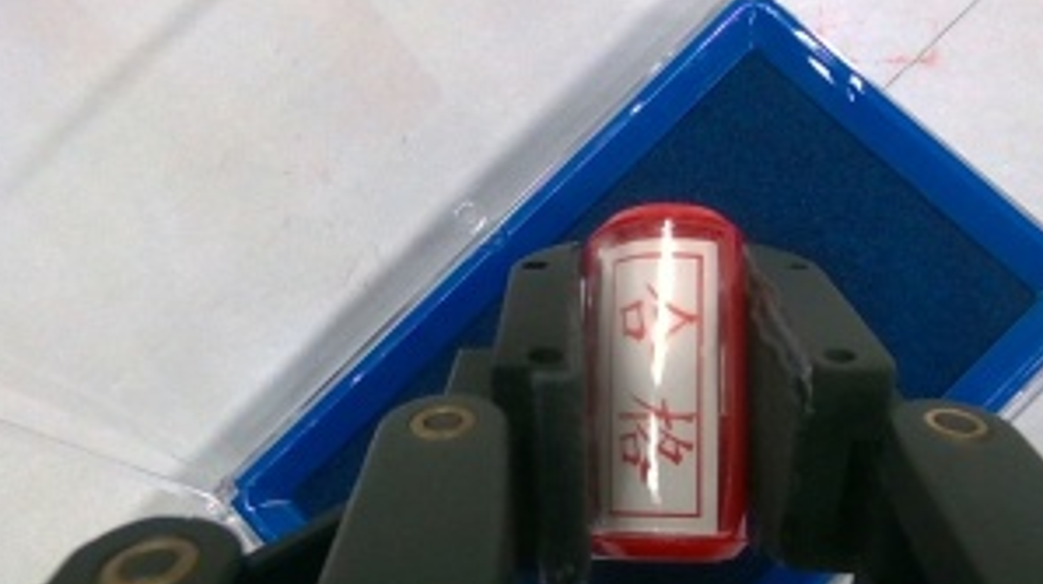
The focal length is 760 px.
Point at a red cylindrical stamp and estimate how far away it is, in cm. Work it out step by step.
Pixel: (663, 253)
Endpoints: (663, 204), (670, 557)
Apparent span = sqrt((670 - 663)**2 + (557 - 204)**2) = 353 px
Real span ~ 4.9 cm
Distance = focal length * real span / apparent span = 760 * 4.9 / 353 = 10.5 cm
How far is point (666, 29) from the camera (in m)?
0.155
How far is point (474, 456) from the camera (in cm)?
7.5
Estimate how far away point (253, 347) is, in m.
0.154
